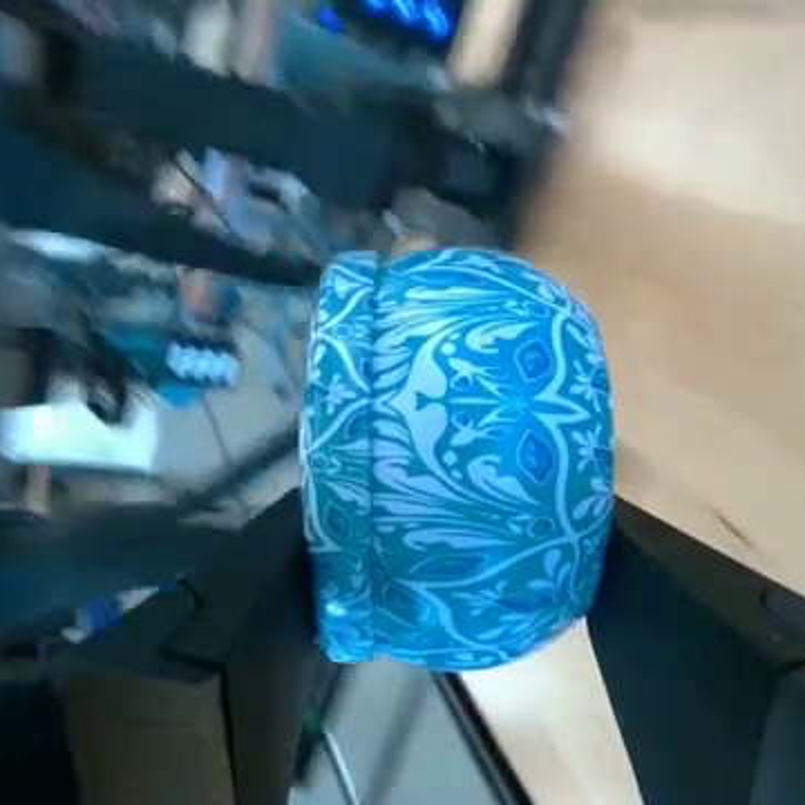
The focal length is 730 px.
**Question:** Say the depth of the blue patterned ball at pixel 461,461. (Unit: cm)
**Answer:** About 8.3 cm.

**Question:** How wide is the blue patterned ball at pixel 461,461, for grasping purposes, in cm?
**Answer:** About 3.7 cm.

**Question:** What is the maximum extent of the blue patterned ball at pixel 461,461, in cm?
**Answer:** About 5.6 cm.

